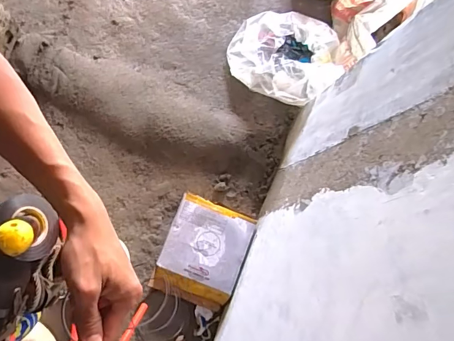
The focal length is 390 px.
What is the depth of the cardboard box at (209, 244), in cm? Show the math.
Endpoints: (221, 205), (186, 300)
Actual size ≈ 33.8 cm
Size in the image = √((221 − 186)² + (300 − 205)²) = 101 px
Depth = focal length × actual size ÷ size in the image = 390 × 33.8 ÷ 101 = 130.5 cm
